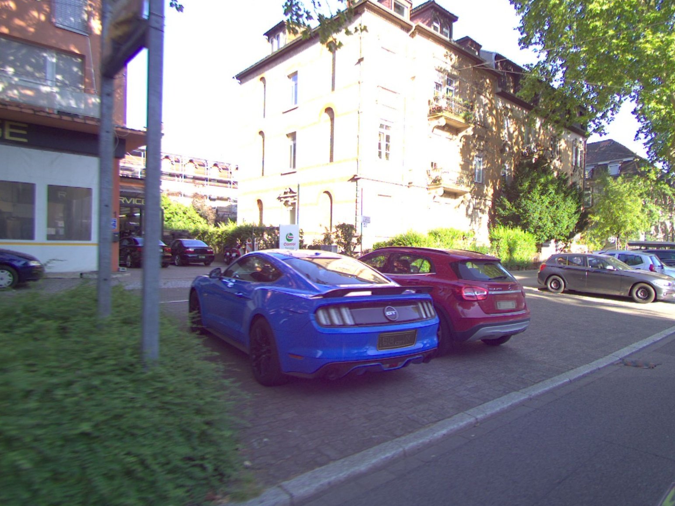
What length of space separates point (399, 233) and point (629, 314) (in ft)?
34.7

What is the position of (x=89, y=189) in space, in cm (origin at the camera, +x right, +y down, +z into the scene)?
(-805, -200, 1438)

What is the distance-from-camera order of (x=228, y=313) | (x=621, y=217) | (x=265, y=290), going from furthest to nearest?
1. (x=621, y=217)
2. (x=228, y=313)
3. (x=265, y=290)

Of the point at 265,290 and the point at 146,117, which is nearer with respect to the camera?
the point at 146,117

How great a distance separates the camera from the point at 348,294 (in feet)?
13.6

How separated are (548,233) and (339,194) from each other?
13743mm

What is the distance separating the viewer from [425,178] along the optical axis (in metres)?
24.6

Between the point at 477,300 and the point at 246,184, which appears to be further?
the point at 246,184

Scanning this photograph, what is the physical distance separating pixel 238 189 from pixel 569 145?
28932 mm

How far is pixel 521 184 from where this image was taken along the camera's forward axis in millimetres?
29004

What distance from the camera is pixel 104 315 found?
3.68 m

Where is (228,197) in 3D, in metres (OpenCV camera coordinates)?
(-13.63, -6.74, 55.04)

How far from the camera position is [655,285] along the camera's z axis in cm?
1300

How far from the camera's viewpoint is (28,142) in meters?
13.2

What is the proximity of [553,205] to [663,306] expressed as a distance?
1589cm

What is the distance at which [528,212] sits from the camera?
28.2 m

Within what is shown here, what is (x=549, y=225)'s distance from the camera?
26510 mm

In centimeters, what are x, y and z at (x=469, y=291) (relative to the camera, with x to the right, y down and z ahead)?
(179, 50, 582)

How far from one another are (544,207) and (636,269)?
46.6ft

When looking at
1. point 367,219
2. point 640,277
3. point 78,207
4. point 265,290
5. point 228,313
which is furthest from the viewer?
point 367,219

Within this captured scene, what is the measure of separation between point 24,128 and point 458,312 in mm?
13763

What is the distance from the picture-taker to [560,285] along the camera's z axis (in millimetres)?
15116
